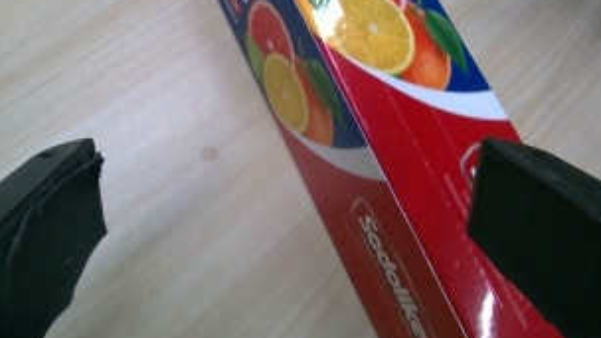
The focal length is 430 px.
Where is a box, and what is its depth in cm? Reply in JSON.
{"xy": [380, 99], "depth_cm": 12.9}
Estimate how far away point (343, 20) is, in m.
0.134
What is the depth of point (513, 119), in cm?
20.9
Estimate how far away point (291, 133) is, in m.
0.166
